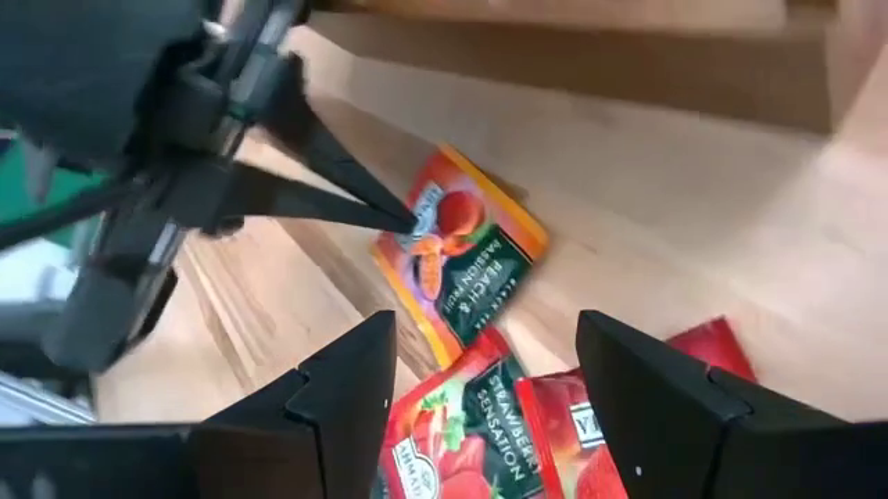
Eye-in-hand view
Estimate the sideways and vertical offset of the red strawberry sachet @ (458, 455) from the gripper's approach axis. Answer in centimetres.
0.8 cm left; 6.7 cm down
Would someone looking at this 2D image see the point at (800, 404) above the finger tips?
no
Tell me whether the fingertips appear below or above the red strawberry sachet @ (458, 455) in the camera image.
above
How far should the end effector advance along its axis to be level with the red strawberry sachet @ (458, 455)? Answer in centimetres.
2.7 cm
